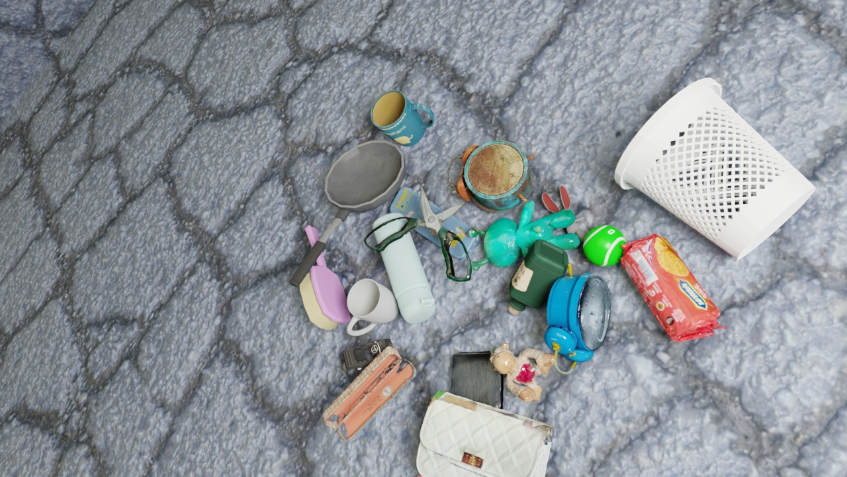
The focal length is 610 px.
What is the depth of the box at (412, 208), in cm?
115.3
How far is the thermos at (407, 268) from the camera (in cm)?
112.1
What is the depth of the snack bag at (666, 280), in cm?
88.8
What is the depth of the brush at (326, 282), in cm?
120.6
